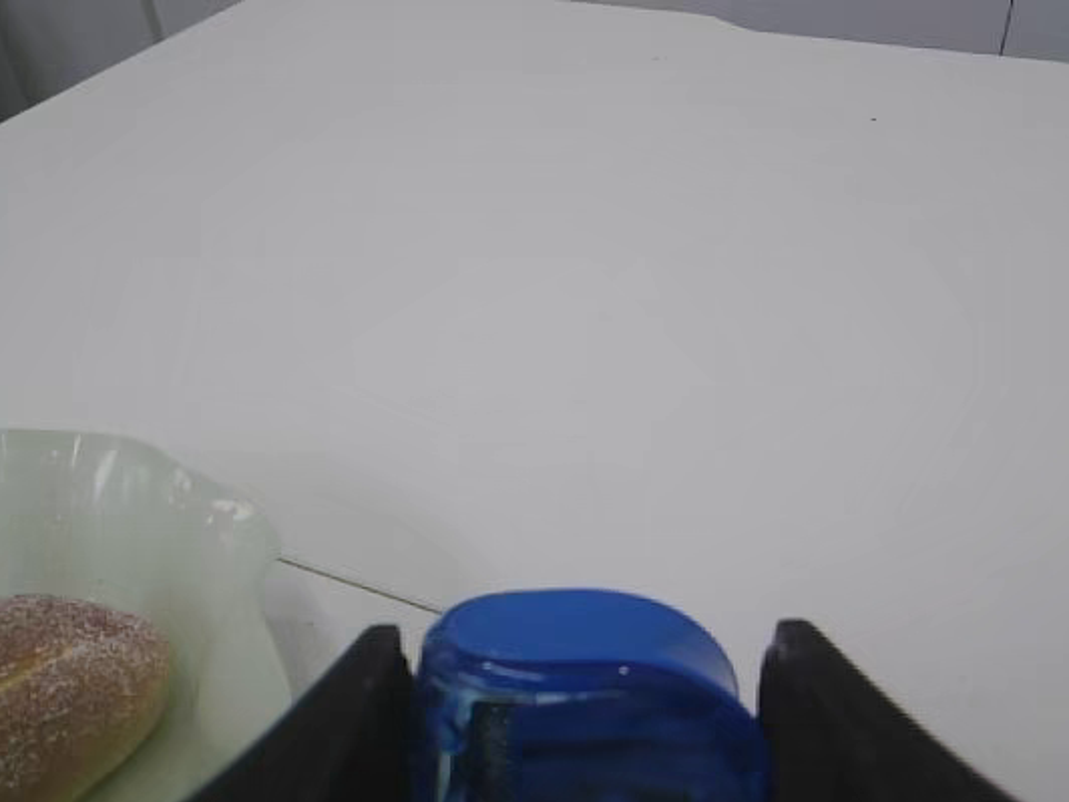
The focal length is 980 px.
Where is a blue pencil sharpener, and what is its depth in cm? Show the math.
Pixel: (587, 756)
Endpoints: (415, 768), (764, 751)
Size in the image = √((764 - 415)² + (768 - 751)²) = 349 px
Physical size ≈ 3.9 cm
Distance = focal length · physical size / size in the image = 980 · 3.9 / 349 = 11.0 cm
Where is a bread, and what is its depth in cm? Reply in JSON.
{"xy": [33, 682], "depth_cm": 26.1}
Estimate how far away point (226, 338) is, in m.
0.475
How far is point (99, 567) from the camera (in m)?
0.335
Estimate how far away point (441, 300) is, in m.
0.491
